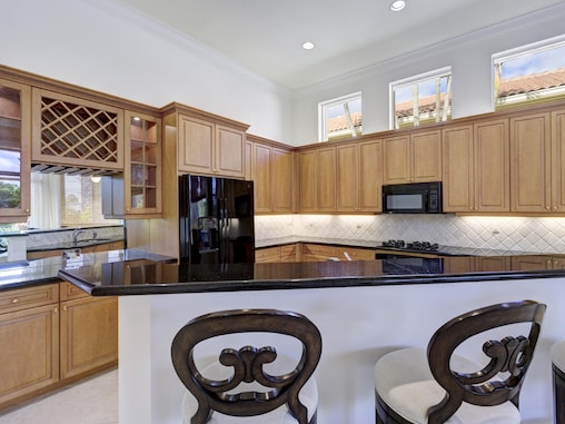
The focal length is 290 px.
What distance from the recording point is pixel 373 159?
420 centimetres

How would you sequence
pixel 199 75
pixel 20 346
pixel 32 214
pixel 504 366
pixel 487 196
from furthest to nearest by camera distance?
pixel 199 75
pixel 487 196
pixel 32 214
pixel 20 346
pixel 504 366

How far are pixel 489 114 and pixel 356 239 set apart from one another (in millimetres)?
2444

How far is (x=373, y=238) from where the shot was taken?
454 cm

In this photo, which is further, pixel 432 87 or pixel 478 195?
pixel 432 87

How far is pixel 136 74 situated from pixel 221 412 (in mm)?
3576

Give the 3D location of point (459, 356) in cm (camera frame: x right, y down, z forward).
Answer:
(74, 60, 120)

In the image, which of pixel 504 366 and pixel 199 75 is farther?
pixel 199 75

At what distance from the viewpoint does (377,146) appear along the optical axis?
4148 millimetres

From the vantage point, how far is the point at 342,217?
4912 mm

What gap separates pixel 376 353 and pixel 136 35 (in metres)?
3.87

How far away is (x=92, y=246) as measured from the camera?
354 cm

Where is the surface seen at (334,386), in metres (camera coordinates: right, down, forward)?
(0.23, 0.77, 1.31)

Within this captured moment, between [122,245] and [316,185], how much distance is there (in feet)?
9.47

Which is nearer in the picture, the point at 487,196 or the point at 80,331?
the point at 80,331

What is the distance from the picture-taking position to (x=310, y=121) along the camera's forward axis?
520cm

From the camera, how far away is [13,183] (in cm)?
234

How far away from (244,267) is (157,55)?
3.26 meters

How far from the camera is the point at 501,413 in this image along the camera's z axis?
91 centimetres

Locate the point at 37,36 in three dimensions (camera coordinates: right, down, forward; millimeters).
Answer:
(-2171, -1565, 2682)

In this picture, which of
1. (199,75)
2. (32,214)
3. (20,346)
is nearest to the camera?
(20,346)

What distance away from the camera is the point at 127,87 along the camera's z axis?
10.7 feet

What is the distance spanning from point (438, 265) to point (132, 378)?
4.60ft
